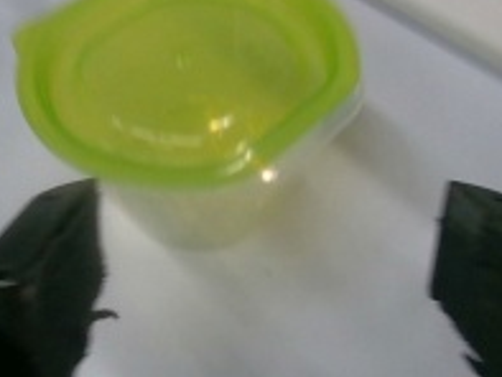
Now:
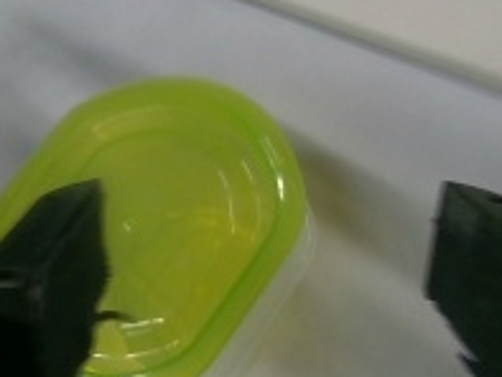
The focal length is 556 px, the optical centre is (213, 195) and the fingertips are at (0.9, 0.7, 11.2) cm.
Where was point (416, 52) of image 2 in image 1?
[435, 23]
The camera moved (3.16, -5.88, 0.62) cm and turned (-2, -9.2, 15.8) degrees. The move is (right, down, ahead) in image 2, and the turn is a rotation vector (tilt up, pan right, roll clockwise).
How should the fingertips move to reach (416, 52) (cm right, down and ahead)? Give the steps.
Same point in image 1: (435, 23)
Lens distortion: small
With the camera's turn undone = (435, 23) rotated by (2, 9.2, -15.8) degrees = (484, -84)
Shift in y = -84 - 52 = -136 px
Pixels from centre = -84 - 195 = -279 px
Depth = (focal length · move down - pixels from centre · move ahead) / shift = (556 · (-5.88) - (-279) · 0.62) / (-136) = (-3269.28 - (-172.98)) / (-136) = -3096.3 / (-136) = 22.8 cm
Right of the camera = (x - centre x) · depth / focal length = (416 - 213) · 22.8 / 556 = 8.3 cm
Down from the camera = (y - centre y) · depth / focal length = (52 - 195) · 22.8 / 556 = -5.9 cm
Offset = (right, down, depth) - fingertips = (8.3, -5.9, 22.8) - (0.9, 0.7, 11.2) = (7.4, -6.6, 11.6) cm
Would the fingertips close on that exact spot? no
